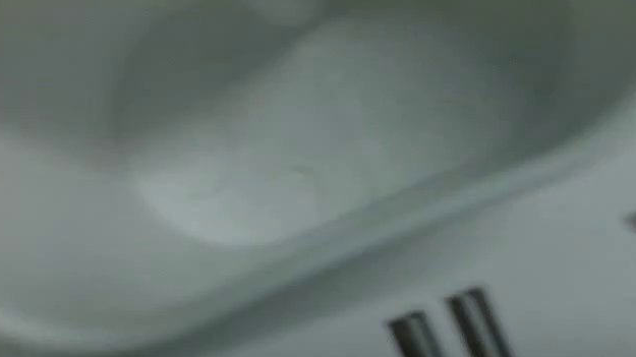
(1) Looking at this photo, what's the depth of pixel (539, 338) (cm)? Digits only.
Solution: 11.8
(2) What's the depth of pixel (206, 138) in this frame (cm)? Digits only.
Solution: 12.4
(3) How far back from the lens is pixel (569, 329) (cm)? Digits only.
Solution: 11.7
